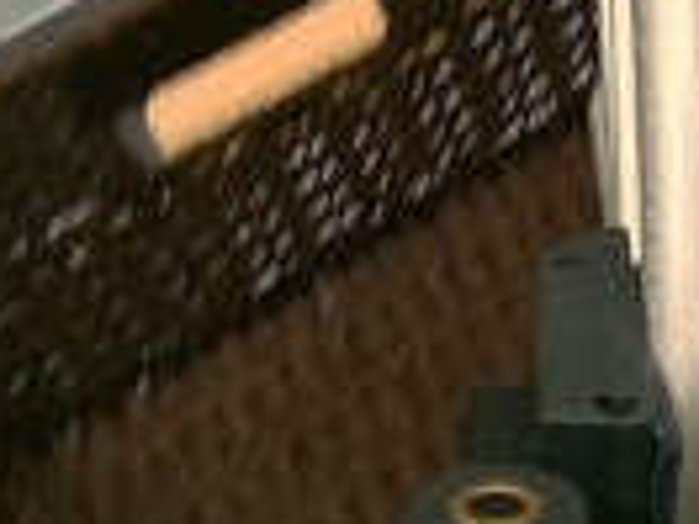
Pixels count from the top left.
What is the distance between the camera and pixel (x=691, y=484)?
82 millimeters.
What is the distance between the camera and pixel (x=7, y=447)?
362 millimeters.
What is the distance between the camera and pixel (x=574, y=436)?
75 millimeters.
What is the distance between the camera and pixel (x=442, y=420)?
328 millimeters.
